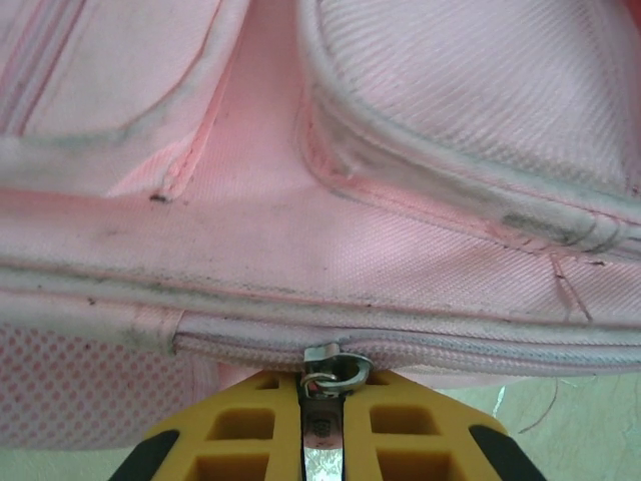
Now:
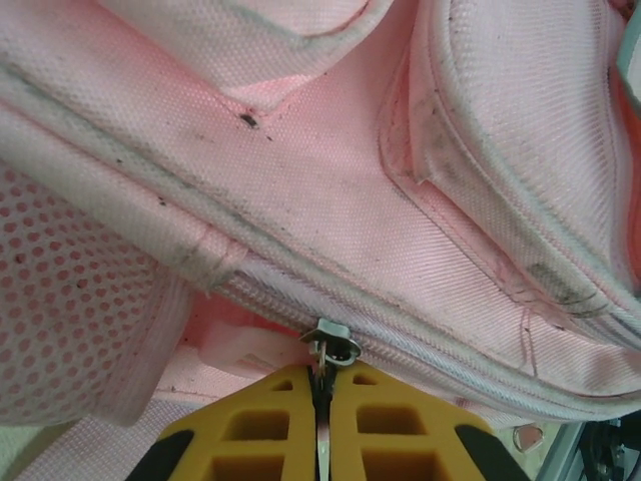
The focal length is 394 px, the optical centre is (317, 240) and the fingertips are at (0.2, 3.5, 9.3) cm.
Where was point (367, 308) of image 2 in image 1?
[326, 320]
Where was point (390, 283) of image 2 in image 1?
[347, 286]
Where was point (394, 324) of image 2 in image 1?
[367, 325]
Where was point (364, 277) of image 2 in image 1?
[314, 290]
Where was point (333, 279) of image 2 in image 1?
[273, 305]
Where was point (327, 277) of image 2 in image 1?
[265, 306]
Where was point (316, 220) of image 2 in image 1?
[245, 256]
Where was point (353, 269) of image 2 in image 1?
[299, 287]
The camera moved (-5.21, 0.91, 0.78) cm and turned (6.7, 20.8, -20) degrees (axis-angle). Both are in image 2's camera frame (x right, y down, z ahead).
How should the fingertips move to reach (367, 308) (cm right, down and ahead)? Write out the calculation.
In image 1: (326, 320)
Lens distortion: small
With the camera's turn undone = (326, 320) rotated by (-6.7, -20.8, 20) degrees = (137, 348)
Shift in x = 137 - 367 = -230 px
Pixels from centre = 137 - 317 = -180 px
Depth = (focal length · move right - pixels from centre · move ahead) / shift = (394 · (-5.21) - (-180) · 0.78) / (-230) = (-2052.74 - (-140.4)) / (-230) = -1912.34 / (-230) = 8.3 cm
Right of the camera = (x - centre x) · depth / focal length = (367 - 317) · 8.3 / 394 = 1.1 cm
Down from the camera = (y - centre y) · depth / focal length = (308 - 240) · 8.3 / 394 = 1.4 cm
Offset = (right, down, depth) - fingertips = (1.1, 1.4, 8.3) - (0.2, 3.5, 9.3) = (0.9, -2.1, -1.0) cm
Would closing now pinch that exact spot? no
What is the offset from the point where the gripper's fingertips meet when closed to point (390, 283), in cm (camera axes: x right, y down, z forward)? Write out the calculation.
In image 1: (347, 286)
Lens distortion: small
With the camera's turn undone = (347, 286) rotated by (-6.7, -20.8, 20) degrees = (175, 318)
Shift in x = 175 - 390 = -215 px
Pixels from centre = 175 - 317 = -142 px
Depth = (focal length · move right - pixels from centre · move ahead) / shift = (394 · (-5.21) - (-142) · 0.78) / (-215) = (-2052.74 - (-110.76)) / (-215) = -1941.98 / (-215) = 9.0 cm
Right of the camera = (x - centre x) · depth / focal length = (390 - 317) · 9.0 / 394 = 1.7 cm
Down from the camera = (y - centre y) · depth / focal length = (283 - 240) · 9.0 / 394 = 1.0 cm
Offset = (right, down, depth) - fingertips = (1.7, 1.0, 9.0) - (0.2, 3.5, 9.3) = (1.5, -2.5, -0.3) cm
Would closing now pinch that exact spot? no
